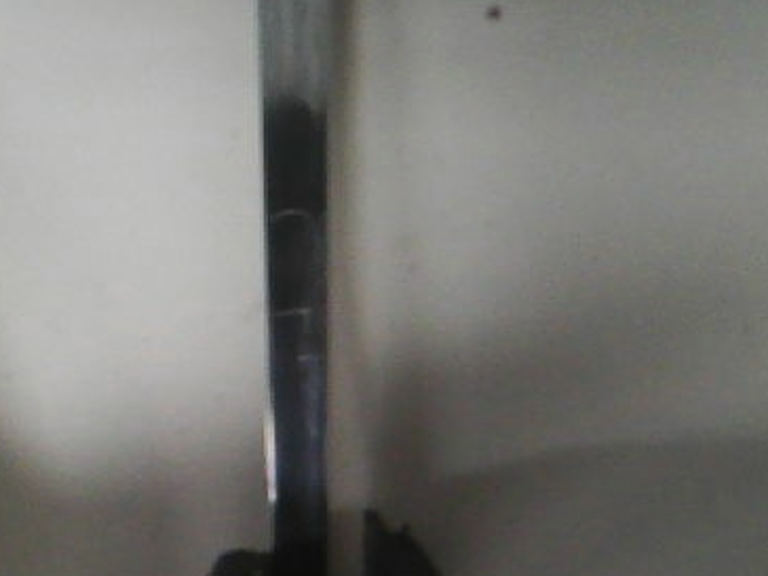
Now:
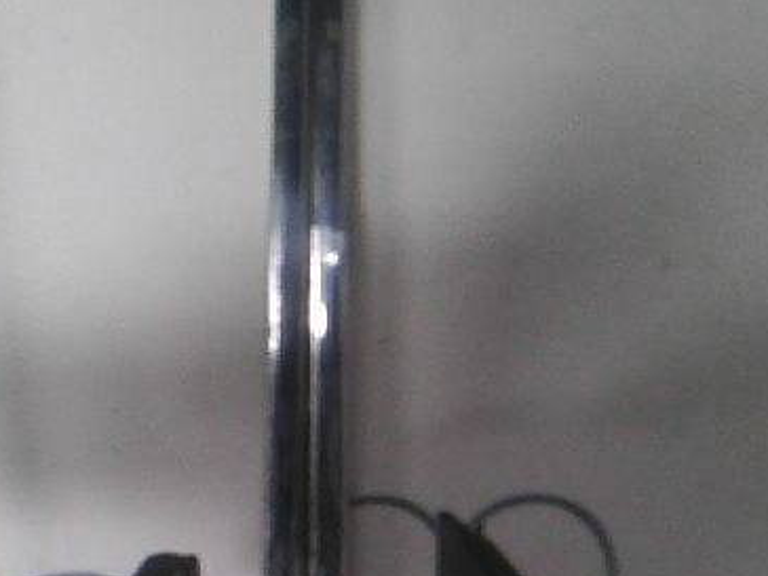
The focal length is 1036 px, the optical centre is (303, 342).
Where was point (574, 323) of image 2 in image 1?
out of view
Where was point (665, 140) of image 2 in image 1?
out of view
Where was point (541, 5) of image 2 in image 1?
out of view
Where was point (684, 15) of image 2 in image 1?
out of view
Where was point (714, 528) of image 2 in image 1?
out of view
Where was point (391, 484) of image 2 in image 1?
out of view
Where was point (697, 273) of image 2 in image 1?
out of view
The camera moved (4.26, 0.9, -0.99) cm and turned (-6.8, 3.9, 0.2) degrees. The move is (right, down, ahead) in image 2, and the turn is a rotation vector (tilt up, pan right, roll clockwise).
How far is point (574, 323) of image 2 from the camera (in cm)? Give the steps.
Match in image 1: out of view, so can't triangulate
Estimated depth ≈ 13.5 cm
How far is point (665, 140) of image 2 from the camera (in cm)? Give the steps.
Match in image 1: out of view, so can't triangulate
Estimated depth ≈ 12.8 cm
